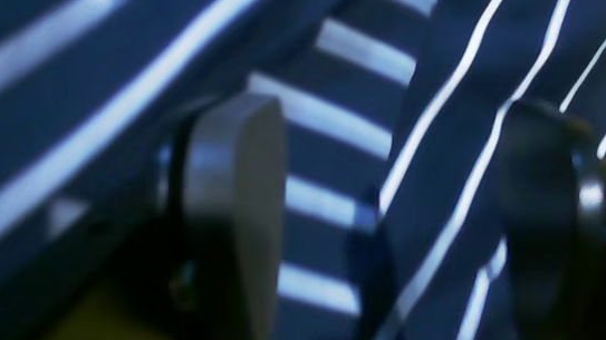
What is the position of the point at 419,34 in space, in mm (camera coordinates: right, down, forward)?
(41, -47, 208)

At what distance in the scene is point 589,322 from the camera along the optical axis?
0.08 metres

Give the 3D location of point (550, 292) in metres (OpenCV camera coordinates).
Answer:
(0.037, 0.018, 0.087)

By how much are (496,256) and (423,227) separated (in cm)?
3.3

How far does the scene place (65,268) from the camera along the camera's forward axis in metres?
0.08

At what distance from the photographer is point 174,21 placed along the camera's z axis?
173 millimetres

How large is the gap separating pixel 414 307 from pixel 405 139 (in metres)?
0.06

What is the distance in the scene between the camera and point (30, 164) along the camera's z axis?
157mm

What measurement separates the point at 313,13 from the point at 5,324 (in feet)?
0.47

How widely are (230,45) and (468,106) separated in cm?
8.9

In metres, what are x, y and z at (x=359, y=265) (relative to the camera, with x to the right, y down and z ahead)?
(0.019, 0.031, 0.195)

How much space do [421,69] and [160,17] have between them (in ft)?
0.29

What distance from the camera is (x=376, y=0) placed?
0.20 metres

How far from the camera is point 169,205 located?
8.7 centimetres

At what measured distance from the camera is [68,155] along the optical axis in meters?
0.16

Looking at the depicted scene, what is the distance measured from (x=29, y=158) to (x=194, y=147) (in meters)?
0.09

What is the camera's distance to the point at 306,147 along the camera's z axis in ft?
0.62

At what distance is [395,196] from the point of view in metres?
0.20
